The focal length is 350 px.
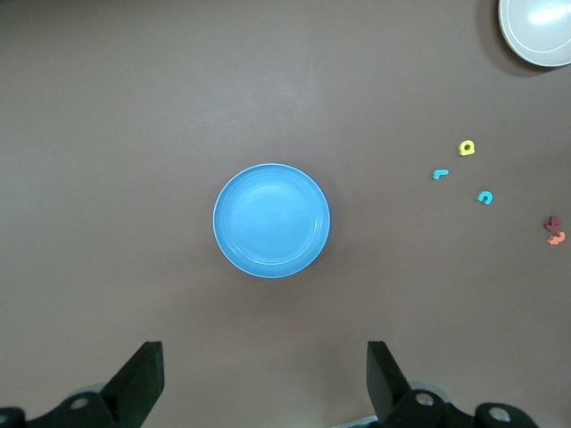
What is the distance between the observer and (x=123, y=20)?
1.766 feet

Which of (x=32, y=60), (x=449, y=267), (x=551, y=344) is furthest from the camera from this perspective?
(x=551, y=344)

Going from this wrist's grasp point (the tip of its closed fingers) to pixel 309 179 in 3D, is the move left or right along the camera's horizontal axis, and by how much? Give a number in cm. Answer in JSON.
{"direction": "right", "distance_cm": 4.5}

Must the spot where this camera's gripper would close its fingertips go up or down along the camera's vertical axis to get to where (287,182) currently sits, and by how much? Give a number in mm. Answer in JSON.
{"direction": "up", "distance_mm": 123}

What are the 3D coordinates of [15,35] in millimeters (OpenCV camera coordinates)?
(-422, -283, 533)

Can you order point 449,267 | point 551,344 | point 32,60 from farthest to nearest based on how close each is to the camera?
point 551,344 > point 449,267 > point 32,60

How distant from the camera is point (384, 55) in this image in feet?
1.876

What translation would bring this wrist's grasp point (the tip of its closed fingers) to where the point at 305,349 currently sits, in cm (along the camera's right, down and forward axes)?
(4.3, 19.0, 49.3)

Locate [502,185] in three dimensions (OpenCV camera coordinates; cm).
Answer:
(39.1, -5.8, 62.5)

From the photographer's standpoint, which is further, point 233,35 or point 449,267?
point 449,267

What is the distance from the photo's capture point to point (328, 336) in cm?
65.5

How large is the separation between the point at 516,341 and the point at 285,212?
0.532m

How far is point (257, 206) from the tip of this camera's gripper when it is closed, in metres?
0.444

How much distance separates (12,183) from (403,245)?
26.91 inches

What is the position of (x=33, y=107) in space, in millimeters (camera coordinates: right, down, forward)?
(-411, -178, 552)

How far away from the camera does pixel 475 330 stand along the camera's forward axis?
67.3 centimetres

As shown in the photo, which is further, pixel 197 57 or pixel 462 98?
pixel 462 98

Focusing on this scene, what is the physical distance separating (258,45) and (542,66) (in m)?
0.488

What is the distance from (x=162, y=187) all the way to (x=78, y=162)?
142 millimetres

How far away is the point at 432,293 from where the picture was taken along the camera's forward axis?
654 mm

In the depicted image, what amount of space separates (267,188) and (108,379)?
0.467 metres

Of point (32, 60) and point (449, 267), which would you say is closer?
point (32, 60)

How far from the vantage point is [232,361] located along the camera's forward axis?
65.3cm

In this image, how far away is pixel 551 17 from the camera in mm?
568

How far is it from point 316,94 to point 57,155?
1.448 ft

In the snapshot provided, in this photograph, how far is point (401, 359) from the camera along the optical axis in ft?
2.210

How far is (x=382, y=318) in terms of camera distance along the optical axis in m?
0.656
